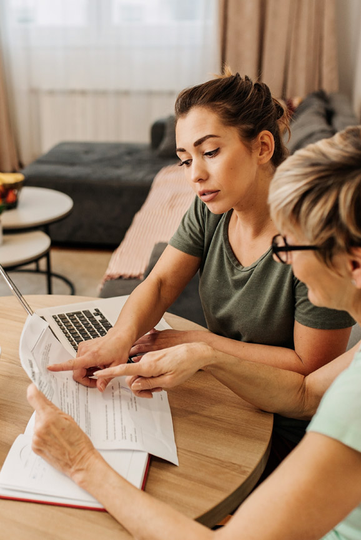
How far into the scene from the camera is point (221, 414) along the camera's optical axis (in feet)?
3.26

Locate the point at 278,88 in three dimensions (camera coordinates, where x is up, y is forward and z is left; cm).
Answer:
(155, 454, -84)

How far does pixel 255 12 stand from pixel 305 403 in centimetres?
403

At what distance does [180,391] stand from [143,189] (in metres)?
2.44

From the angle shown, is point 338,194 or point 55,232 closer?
point 338,194

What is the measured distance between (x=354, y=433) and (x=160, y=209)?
2246 mm

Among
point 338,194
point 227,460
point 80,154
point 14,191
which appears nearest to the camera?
point 338,194

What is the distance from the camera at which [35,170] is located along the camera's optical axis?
11.6 feet

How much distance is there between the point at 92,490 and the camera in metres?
0.77

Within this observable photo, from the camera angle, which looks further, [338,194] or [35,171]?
[35,171]

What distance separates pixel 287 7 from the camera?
425cm

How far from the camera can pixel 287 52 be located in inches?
175

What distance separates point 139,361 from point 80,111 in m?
4.42

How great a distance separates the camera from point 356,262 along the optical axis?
0.71 m

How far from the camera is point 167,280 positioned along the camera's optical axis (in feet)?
4.40

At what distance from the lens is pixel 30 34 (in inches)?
188

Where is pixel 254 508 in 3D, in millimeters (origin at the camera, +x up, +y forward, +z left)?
(-308, 689, -96)

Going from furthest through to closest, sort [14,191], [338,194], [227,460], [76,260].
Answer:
[76,260]
[14,191]
[227,460]
[338,194]

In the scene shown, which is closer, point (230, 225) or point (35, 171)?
point (230, 225)

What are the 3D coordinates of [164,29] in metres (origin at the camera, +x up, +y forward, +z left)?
(2.07, 4.59, 0.14)

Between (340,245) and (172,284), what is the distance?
0.68 meters

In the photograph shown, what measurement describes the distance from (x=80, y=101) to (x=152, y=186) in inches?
81.5

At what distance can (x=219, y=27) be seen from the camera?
4.40 meters
